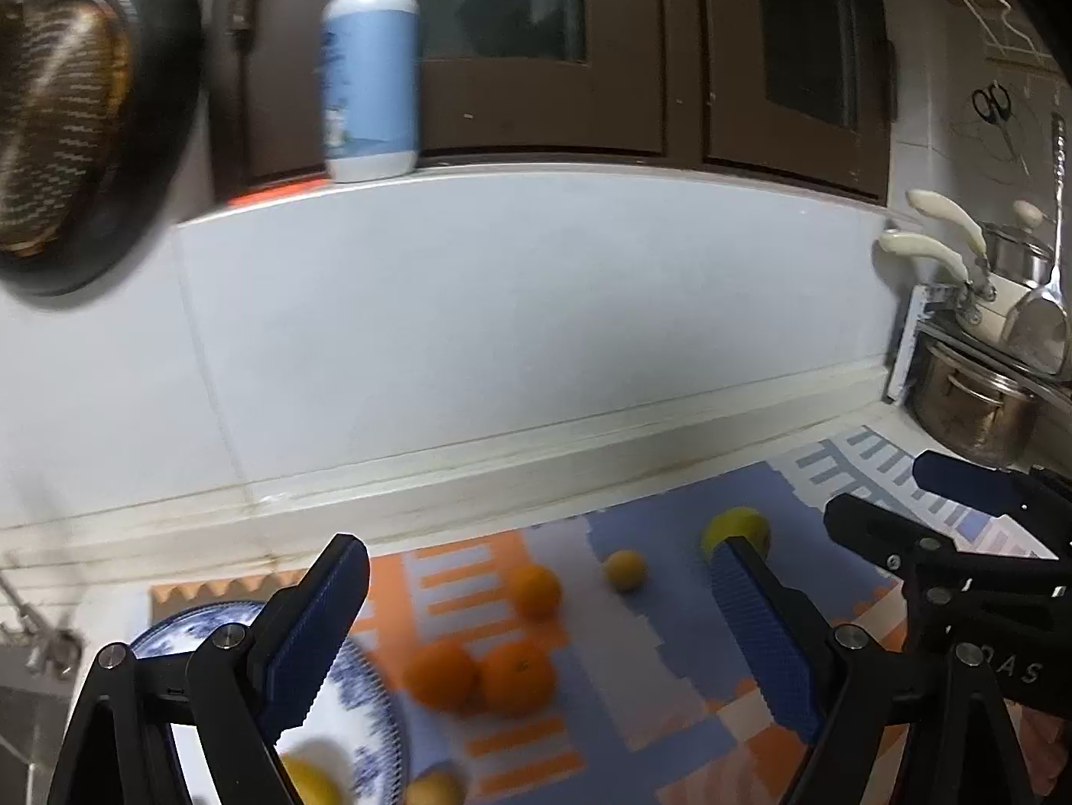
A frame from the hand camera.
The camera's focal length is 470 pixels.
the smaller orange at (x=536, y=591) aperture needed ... 31 mm
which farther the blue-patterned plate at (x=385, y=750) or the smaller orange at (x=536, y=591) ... the smaller orange
